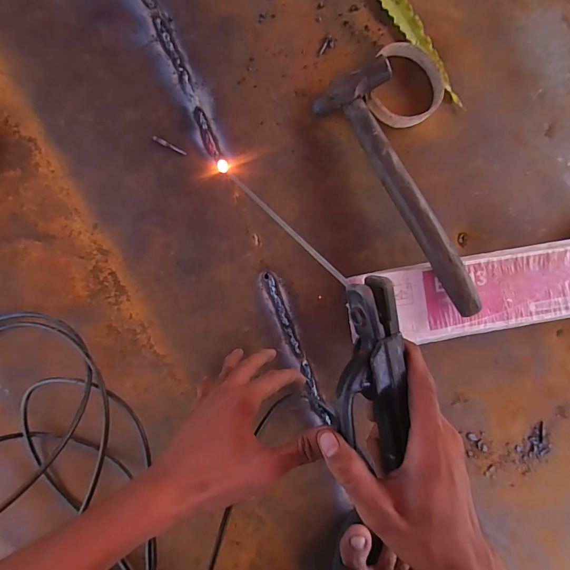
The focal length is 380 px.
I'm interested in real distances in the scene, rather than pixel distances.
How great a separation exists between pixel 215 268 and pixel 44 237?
0.585 ft

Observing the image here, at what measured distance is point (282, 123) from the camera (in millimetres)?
427

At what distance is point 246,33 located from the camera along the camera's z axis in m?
0.422

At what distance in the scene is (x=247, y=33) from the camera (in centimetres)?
42.3

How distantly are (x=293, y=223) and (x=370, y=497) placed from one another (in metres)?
0.280

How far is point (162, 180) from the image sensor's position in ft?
1.324

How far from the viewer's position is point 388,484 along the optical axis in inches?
10.04

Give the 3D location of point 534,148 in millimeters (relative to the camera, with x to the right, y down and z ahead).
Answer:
(301, -164, 455)

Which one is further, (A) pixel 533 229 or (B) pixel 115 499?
(A) pixel 533 229

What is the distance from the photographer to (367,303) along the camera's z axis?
0.821ft

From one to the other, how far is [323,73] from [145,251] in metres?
0.286

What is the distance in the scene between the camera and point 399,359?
26.3cm

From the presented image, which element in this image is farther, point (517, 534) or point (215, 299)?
point (517, 534)

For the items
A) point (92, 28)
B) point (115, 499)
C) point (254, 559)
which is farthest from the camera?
point (254, 559)

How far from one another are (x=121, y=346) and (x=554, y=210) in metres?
0.531

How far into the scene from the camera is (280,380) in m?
0.342

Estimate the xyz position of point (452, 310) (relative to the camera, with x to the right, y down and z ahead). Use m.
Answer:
(0.182, 0.028, 0.409)

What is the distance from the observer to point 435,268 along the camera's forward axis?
0.394m

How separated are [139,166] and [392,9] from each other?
34.0 cm

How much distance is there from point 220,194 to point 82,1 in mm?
240

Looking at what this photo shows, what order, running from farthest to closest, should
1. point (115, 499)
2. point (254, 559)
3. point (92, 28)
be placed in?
point (254, 559), point (92, 28), point (115, 499)

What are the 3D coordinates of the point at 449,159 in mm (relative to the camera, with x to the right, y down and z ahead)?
(195, -149, 448)

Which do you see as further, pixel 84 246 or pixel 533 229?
pixel 533 229
